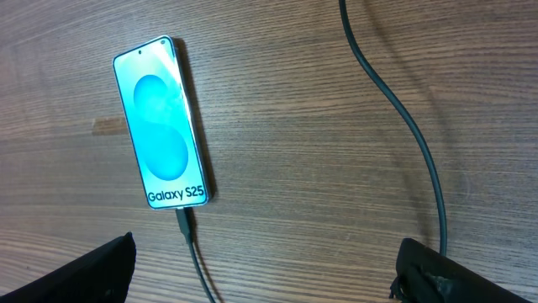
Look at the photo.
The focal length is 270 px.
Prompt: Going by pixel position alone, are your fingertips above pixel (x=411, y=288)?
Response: yes

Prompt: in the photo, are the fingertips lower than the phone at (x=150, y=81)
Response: yes

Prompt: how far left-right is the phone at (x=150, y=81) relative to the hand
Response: left: 102 mm

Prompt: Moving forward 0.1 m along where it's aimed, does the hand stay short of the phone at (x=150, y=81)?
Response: yes

